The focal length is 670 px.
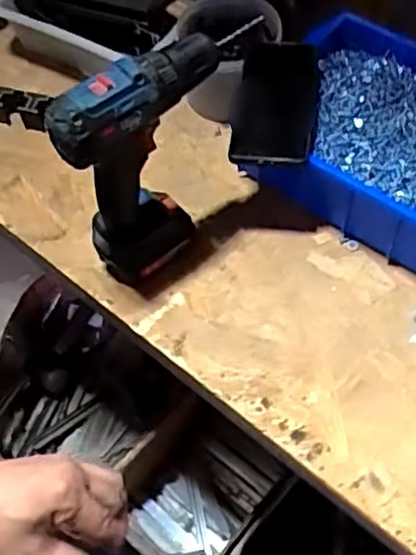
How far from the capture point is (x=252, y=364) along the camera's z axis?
629 millimetres

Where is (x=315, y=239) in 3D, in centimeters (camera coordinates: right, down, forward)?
(11.2, -3.9, 69.9)

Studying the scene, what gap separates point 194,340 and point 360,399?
0.17 m

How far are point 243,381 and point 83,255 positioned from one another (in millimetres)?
231

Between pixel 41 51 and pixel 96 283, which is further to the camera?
pixel 41 51

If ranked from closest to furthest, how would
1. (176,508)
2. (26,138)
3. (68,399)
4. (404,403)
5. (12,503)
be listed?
1. (12,503)
2. (404,403)
3. (26,138)
4. (176,508)
5. (68,399)

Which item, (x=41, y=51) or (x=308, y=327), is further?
(x=41, y=51)

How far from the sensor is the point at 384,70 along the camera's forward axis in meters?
0.73

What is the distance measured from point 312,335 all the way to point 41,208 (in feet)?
1.13

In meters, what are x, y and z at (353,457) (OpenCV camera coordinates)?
(0.127, 0.157, 0.574)

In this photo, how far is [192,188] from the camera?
29.82 inches

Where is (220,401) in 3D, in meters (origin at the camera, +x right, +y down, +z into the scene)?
(0.011, 0.115, 0.614)

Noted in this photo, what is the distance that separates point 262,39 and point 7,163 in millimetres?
332

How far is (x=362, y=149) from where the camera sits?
0.67 metres

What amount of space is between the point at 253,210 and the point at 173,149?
0.445ft

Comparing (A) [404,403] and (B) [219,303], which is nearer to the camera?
(A) [404,403]

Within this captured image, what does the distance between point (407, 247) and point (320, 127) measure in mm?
150

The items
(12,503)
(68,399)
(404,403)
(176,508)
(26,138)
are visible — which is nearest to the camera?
(12,503)

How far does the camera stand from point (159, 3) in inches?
31.46

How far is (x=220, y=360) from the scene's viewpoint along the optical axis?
2.079 ft

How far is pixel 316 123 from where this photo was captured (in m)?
0.69

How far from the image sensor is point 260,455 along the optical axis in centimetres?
116.6

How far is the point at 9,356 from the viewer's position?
1262mm
